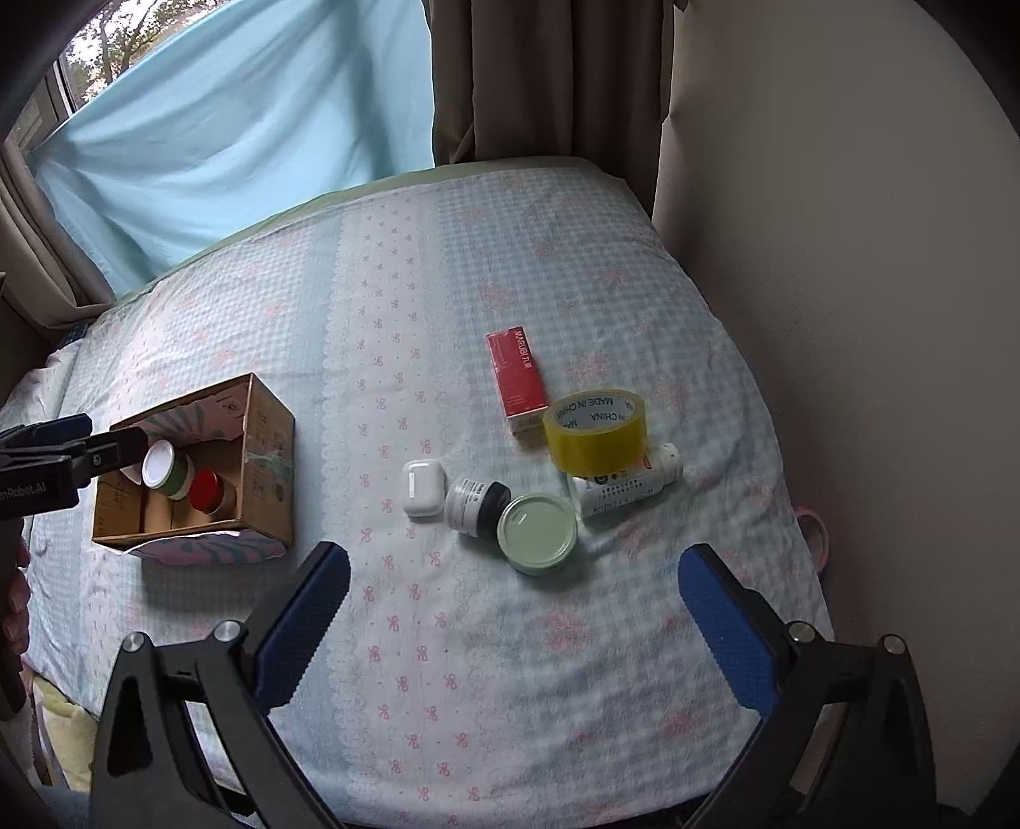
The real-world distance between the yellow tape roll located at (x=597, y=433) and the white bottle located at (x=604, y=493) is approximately 5.9 cm.
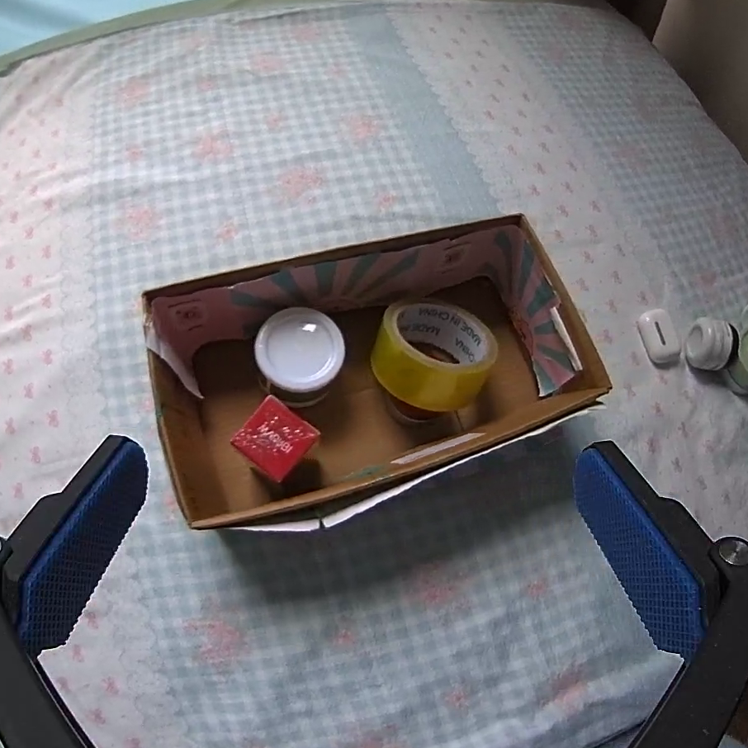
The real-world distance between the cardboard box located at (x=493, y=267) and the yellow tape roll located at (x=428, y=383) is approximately 15.7 cm.
